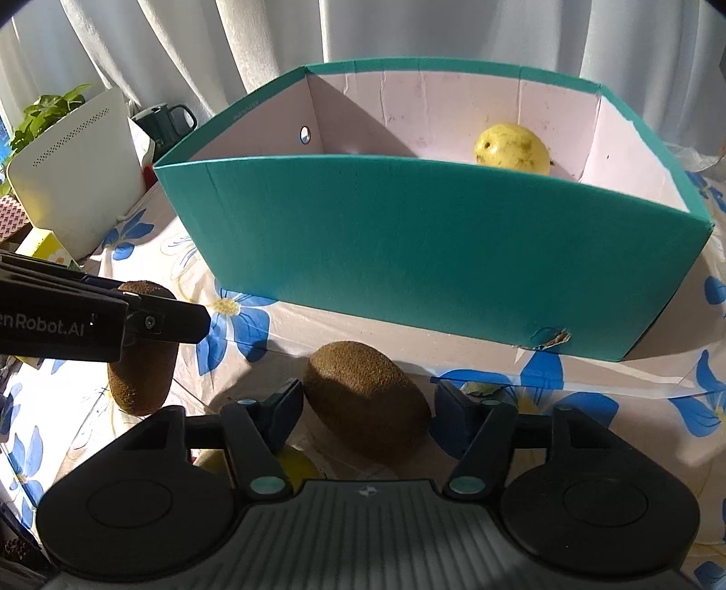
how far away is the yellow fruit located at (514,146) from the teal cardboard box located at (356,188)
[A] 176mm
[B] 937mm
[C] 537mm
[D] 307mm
[A]
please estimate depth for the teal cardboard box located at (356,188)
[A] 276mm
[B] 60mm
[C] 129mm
[C]
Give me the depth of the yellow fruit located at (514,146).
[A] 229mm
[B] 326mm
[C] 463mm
[A]
